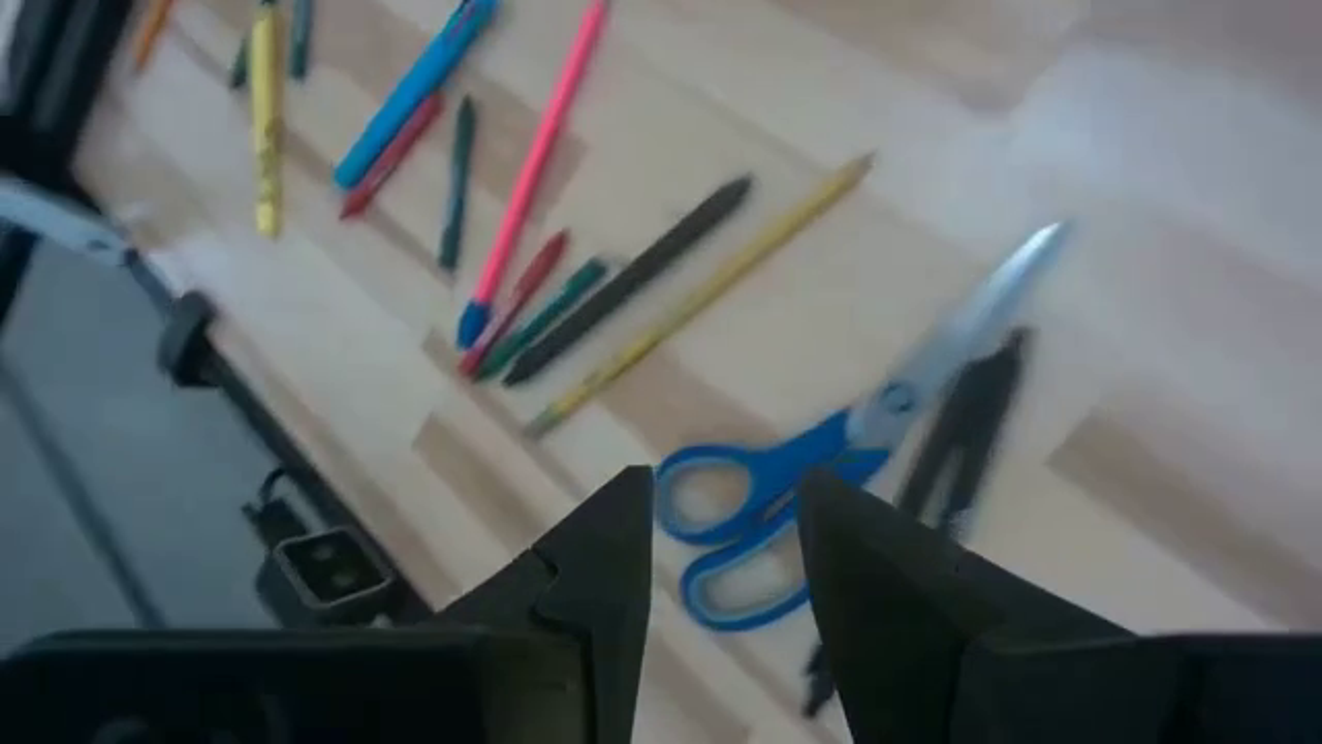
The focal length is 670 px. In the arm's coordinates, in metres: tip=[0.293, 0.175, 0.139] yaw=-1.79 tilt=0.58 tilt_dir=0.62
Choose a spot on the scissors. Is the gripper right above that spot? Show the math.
Scissors: at (847, 445)
Where the gripper would land: (871, 435)
Error right in the image ≈ -0.009 m
Error up in the image ≈ -0.004 m
Image right, in the arm's axes = (cos(yaw), sin(yaw)) = (cos(-1.79), sin(-1.79)) = (-0.217, -0.976)
Image up, in the arm's axes = (-sin(yaw), cos(yaw)) = (0.976, -0.217)
Move = error right · image right + error up · image up = -0.009 · (-0.217, -0.976) + (-0.004) · (0.976, -0.217) = (-0.002, 0.010) m
New position = tip + move = (0.293, 0.175) + (-0.002, 0.010) = (0.291, 0.185) m
Distance to move = √((-0.002)² + 0.010²) = 0.010 m
Lined up (within 0.02 m)? 0.010 < 0.02, so yes
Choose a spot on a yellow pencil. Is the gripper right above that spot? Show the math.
Yellow pencil: at (781, 228)
Where the gripper would land: (871, 435)
Error right in the image ≈ -0.035 m
Error up in the image ≈ 0.080 m
Image right, in the arm's axes = (cos(yaw), sin(yaw)) = (cos(-1.79), sin(-1.79)) = (-0.217, -0.976)
Image up, in the arm's axes = (-sin(yaw), cos(yaw)) = (0.976, -0.217)
Move = error right · image right + error up · image up = -0.035 · (-0.217, -0.976) + 0.080 · (0.976, -0.217) = (0.086, 0.017) m
New position = tip + move = (0.293, 0.175) + (0.086, 0.017) = (0.379, 0.192) m
Distance to move = √(0.086² + 0.017²) = 0.088 m
Lined up (within 0.02 m)? 0.088 ≥ 0.02, so no
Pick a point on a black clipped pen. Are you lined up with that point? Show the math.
Black clipped pen: at (724, 203)
Where the gripper would land: (871, 435)
Error right in the image ≈ -0.060 m
Error up in the image ≈ 0.093 m
Image right, in the arm's axes = (cos(yaw), sin(yaw)) = (cos(-1.79), sin(-1.79)) = (-0.217, -0.976)
Image up, in the arm's axes = (-sin(yaw), cos(yaw)) = (0.976, -0.217)
Move = error right · image right + error up · image up = -0.060 · (-0.217, -0.976) + 0.093 · (0.976, -0.217) = (0.104, 0.038) m
New position = tip + move = (0.293, 0.175) + (0.104, 0.038) = (0.397, 0.213) m
Distance to move = √(0.104² + 0.038²) = 0.111 m
Lined up (within 0.02 m)? 0.111 ≥ 0.02, so no
